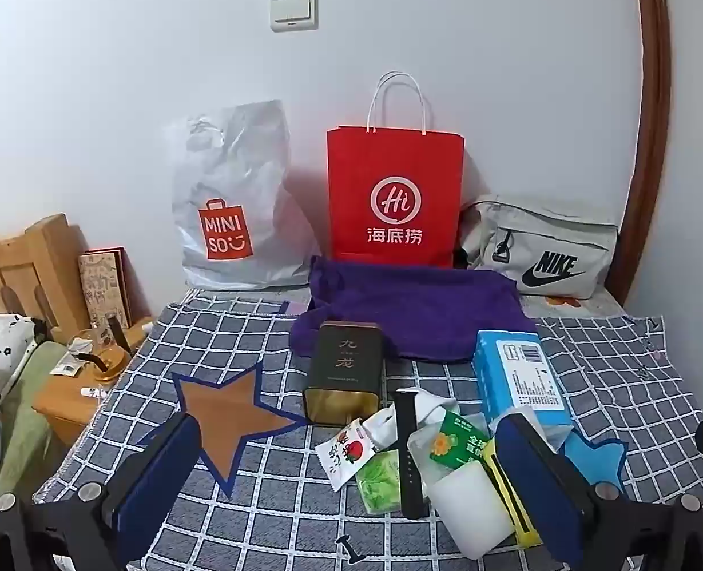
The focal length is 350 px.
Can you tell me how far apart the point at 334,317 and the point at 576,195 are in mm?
619

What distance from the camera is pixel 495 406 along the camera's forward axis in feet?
1.11

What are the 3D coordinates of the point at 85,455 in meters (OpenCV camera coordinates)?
(-0.314, 0.191, 0.287)

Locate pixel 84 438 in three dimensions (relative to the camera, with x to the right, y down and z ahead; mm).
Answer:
(-331, 179, 310)

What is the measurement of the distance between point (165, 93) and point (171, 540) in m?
0.78

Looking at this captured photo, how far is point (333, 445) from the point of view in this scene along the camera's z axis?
340mm

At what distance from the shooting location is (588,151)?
62.0 cm

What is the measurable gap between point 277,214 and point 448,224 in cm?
29.4

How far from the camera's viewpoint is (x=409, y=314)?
0.56m

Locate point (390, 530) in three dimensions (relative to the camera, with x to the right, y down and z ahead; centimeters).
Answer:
(3.7, 22.2, 26.2)

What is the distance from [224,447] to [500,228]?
1.875 feet

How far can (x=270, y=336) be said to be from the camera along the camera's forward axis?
506 millimetres

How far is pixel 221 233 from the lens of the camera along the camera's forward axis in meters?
0.54

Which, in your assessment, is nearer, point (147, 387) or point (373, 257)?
point (147, 387)

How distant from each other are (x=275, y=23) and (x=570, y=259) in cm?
72.8

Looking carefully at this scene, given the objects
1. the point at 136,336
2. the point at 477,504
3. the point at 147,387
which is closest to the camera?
the point at 477,504

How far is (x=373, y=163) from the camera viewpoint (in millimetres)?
559

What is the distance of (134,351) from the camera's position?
0.73 meters

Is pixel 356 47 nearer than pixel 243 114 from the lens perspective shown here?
No

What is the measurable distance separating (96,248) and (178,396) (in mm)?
660

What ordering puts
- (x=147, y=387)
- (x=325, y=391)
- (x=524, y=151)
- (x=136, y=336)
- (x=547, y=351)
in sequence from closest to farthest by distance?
(x=325, y=391)
(x=147, y=387)
(x=547, y=351)
(x=524, y=151)
(x=136, y=336)

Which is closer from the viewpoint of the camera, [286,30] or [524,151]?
[286,30]

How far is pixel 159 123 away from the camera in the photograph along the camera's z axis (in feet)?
2.06
